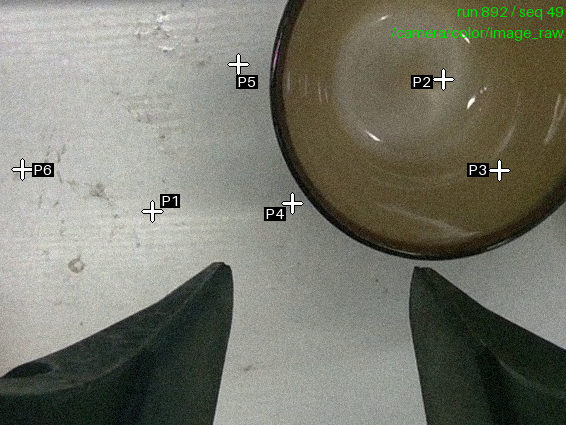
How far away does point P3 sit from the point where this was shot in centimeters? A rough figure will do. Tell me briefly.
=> Roughly 19cm.
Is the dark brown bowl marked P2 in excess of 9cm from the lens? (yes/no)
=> yes
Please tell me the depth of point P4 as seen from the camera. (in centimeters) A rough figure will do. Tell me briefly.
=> 23cm, roughly.
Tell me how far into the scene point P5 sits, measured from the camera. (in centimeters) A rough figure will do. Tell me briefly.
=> 21cm.
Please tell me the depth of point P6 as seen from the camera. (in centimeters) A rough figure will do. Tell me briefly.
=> Maybe 21cm.
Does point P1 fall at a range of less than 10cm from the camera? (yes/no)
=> no
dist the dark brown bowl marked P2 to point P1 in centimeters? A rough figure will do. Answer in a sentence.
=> It comes to 13cm.
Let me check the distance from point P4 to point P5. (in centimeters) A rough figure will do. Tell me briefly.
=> About 6cm apart.
